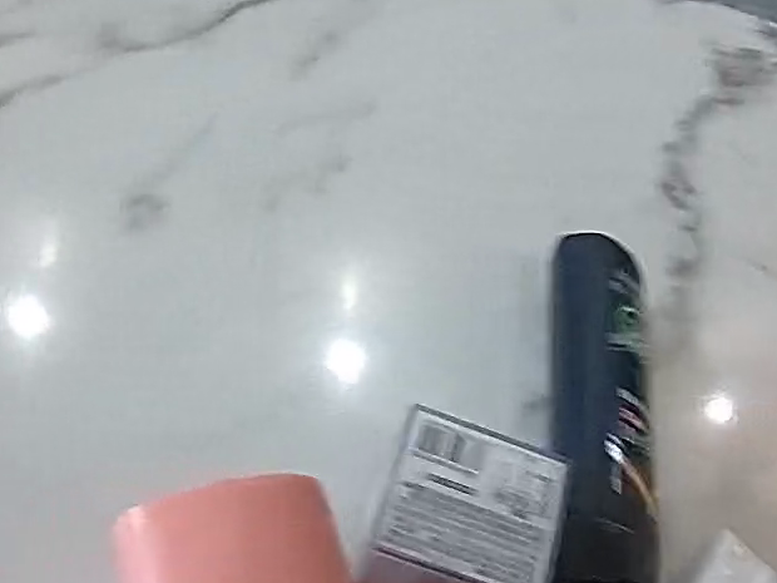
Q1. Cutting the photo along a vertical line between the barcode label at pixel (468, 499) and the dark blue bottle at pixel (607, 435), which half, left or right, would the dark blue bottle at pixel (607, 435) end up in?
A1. Right.

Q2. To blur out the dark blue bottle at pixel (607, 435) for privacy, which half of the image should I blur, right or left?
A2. Right.

